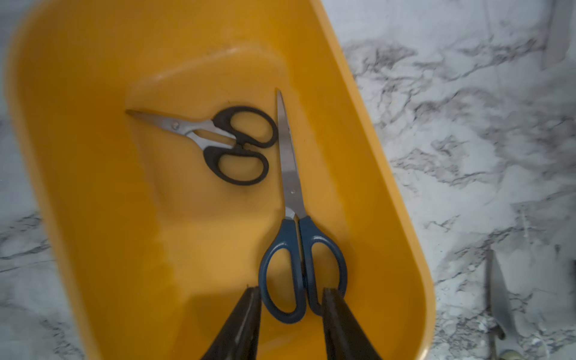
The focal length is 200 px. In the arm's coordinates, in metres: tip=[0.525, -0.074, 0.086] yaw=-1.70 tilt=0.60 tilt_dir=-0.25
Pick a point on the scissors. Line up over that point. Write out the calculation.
Scissors: at (297, 223)
Where the gripper would land: (284, 261)
Error right in the picture ≈ 0.010 m
Error up in the picture ≈ 0.030 m
Picture right, in the arm's axes = (cos(yaw), sin(yaw)) = (cos(-1.70), sin(-1.70)) = (-0.129, -0.992)
Picture up, in the arm's axes = (-sin(yaw), cos(yaw)) = (0.992, -0.129)
Move = error right * picture right + error up * picture up = 0.010 * (-0.129, -0.992) + 0.030 * (0.992, -0.129) = (0.028, -0.014) m
Goal = tip + move = (0.525, -0.074) + (0.028, -0.014) = (0.553, -0.088) m
Distance to move = sqrt(0.028^2 + (-0.014)^2) = 0.031 m
Already lined up (within 0.02 m)? 0.031 >= 0.02, so no
